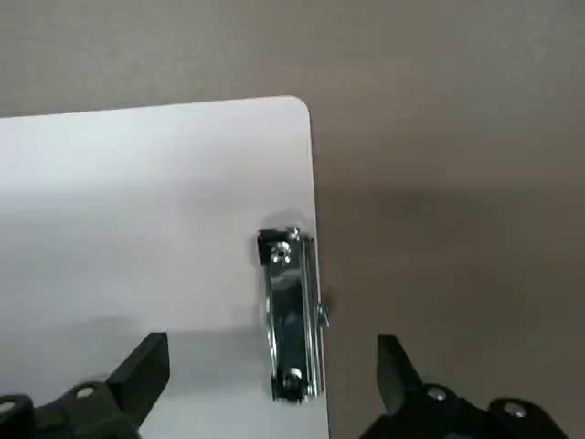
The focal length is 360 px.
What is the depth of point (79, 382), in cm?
19.6
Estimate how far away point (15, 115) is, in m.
0.16
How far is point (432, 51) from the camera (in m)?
0.16
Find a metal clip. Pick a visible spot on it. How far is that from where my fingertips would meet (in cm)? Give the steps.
Where the fingertips would meet: pixel (275, 339), depth ≈ 15.6 cm
Metal clip: pixel (297, 317), depth ≈ 18.1 cm
Ahead = object depth - fingertip depth = 18.1 - 15.6 = 2.5 cm
Right of the fingertips ≈ 1.0 cm
Down from the fingertips ≈ -0.3 cm
Total distance = sqrt(ahead^2 + right^2 + down^2) = sqrt(2.5^2 + 1.0^2 + (-0.3)^2) = 2.7 cm
